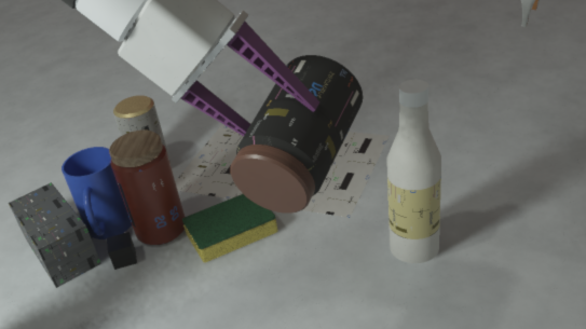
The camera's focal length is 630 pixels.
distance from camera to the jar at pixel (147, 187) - 0.821 m
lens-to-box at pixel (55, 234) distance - 0.813 m
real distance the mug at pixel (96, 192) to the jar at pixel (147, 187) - 0.092 m
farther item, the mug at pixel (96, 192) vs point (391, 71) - point (391, 71)
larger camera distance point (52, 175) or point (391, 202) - point (52, 175)
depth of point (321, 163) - 0.507 m
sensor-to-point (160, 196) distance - 0.838 m
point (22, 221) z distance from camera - 0.845 m
